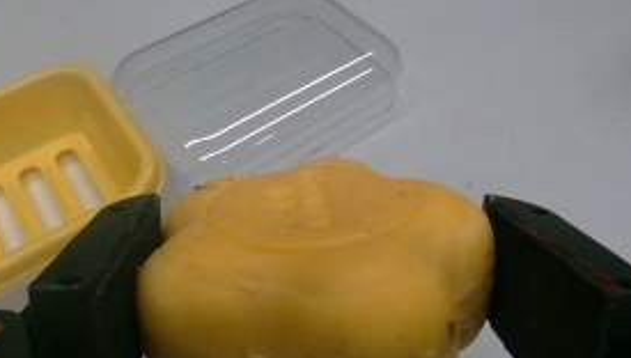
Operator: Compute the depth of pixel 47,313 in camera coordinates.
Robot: 6.4 centimetres
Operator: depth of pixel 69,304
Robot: 6.4 centimetres
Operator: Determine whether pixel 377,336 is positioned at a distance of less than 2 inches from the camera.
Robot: no
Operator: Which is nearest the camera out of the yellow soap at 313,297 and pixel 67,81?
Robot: the yellow soap at 313,297
